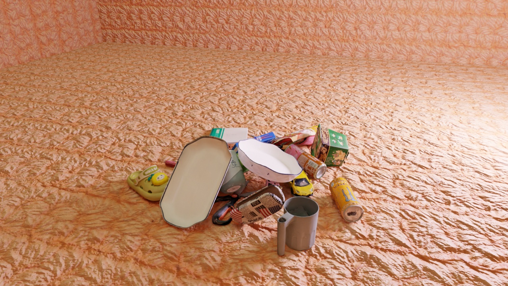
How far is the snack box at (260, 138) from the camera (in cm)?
127.8
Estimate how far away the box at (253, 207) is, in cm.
91.3
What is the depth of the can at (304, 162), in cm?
120.0
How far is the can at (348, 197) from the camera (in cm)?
101.9
